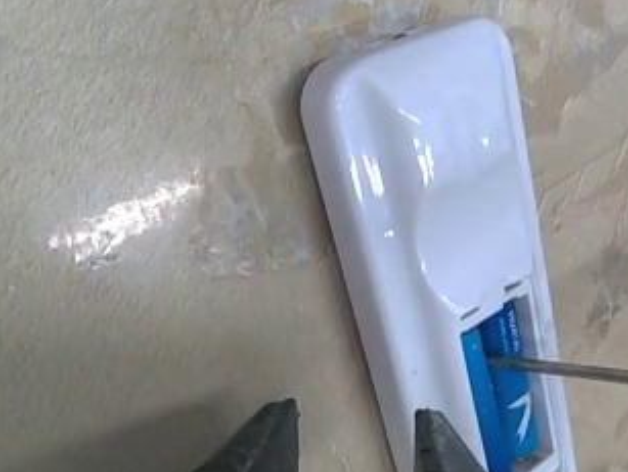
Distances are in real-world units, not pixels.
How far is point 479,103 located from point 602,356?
105 mm

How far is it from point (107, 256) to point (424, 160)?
6.1 centimetres

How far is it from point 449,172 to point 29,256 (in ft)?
0.255

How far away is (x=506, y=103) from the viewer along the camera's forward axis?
164 millimetres

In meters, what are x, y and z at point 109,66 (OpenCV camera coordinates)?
(-0.033, -0.028, 0.138)

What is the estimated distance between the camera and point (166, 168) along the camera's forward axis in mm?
146

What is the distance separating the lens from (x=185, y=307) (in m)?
0.152

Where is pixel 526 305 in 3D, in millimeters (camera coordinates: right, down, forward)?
(48, 16, 176)

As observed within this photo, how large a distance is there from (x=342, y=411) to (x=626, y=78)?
11.9 cm

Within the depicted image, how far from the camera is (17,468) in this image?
0.139 m

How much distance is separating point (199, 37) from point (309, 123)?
24mm

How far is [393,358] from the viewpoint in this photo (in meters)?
0.158

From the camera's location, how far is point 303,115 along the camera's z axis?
15.2 cm

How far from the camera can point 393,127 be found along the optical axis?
14.9 centimetres

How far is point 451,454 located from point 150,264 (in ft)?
0.216

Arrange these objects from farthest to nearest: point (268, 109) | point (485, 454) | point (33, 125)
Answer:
point (485, 454) → point (268, 109) → point (33, 125)

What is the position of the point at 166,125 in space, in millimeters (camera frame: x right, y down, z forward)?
(-25, -19, 145)

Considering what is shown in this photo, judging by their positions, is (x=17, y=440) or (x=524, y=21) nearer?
(x=17, y=440)

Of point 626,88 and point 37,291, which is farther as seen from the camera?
point 626,88

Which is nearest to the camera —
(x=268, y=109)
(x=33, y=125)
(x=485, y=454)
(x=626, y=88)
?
(x=33, y=125)

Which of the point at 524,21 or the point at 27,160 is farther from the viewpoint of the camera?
the point at 524,21

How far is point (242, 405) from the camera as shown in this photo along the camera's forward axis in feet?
0.531

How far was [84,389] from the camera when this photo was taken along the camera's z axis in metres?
0.144
